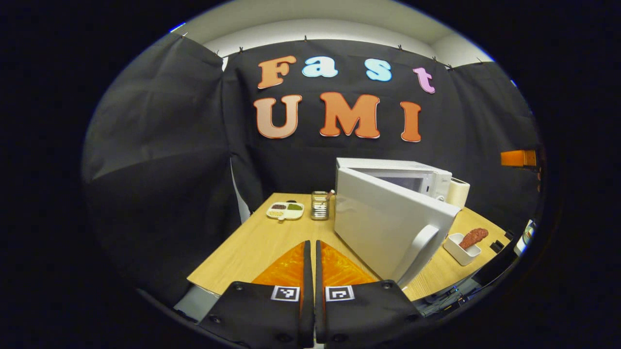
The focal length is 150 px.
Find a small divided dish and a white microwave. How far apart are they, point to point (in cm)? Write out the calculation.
Small divided dish: pixel (283, 211), depth ≈ 68.6 cm
White microwave: pixel (415, 176), depth ≈ 43.4 cm
Offset across the image ≈ 50.5 cm
Depth offset = 68.6 - 43.4 = 25.2 cm
Straight-line distance = sqrt(offset across the image^2 + depth offset^2) = sqrt(50.5^2 + 25.2^2) = 56.4 cm
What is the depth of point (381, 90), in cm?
78.1
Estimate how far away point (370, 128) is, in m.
0.85
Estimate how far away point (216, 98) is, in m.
0.84
